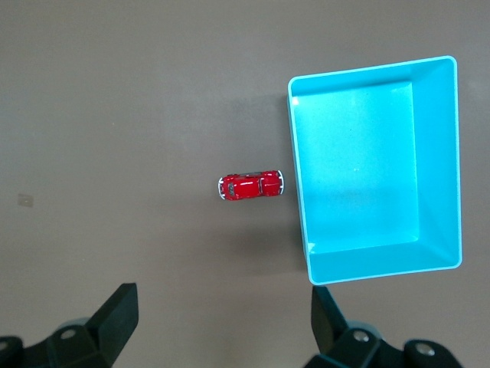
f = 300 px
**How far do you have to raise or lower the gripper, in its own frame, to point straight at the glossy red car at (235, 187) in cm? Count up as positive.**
+1.7

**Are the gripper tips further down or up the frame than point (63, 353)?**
up

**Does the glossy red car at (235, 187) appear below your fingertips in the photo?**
no

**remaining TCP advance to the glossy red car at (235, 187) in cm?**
34.2

